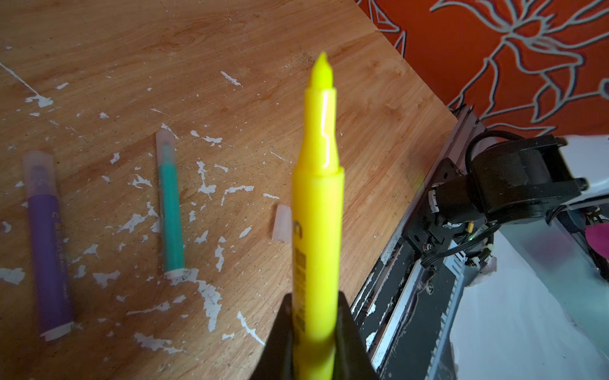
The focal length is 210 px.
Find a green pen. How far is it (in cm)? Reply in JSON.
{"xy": [170, 203], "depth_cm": 19.6}
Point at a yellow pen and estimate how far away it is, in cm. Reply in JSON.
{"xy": [318, 197], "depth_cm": 5.7}
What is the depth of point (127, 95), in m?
0.224
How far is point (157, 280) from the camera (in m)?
0.184
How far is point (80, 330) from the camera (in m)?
0.158
